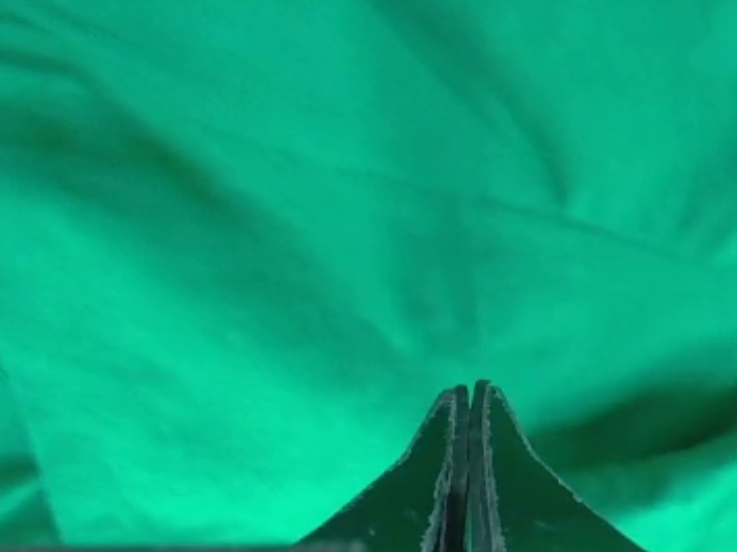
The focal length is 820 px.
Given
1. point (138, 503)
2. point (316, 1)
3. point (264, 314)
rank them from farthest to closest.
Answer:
point (138, 503) > point (264, 314) > point (316, 1)

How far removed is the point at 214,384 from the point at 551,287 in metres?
0.074

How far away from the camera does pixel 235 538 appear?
20.1cm

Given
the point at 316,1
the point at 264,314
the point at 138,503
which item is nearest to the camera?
the point at 316,1

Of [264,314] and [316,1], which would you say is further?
[264,314]

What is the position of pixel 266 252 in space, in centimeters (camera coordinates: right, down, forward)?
(-2.0, -0.5, 16.6)

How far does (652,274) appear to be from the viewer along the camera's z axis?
0.163 meters

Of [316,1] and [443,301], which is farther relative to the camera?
[443,301]

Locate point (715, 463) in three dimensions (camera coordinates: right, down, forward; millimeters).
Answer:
(80, 44, 179)

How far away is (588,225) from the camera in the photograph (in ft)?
0.524

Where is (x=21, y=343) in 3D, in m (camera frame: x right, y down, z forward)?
(-0.073, 0.015, 0.183)

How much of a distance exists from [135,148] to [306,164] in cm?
3.2

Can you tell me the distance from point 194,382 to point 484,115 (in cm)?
8.3

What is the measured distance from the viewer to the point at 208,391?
17.9 cm

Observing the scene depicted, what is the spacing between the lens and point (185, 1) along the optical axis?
0.482 feet

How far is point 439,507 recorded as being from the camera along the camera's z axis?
3.52 inches

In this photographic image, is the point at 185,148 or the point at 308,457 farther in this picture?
the point at 308,457

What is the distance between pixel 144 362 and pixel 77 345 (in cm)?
1.4

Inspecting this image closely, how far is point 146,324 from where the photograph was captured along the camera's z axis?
0.567 feet

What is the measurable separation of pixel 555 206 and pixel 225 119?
6.5 centimetres

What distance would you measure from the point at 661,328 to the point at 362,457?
7.2 centimetres

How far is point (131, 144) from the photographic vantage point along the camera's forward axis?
16.2 centimetres

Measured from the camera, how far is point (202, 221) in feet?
0.540
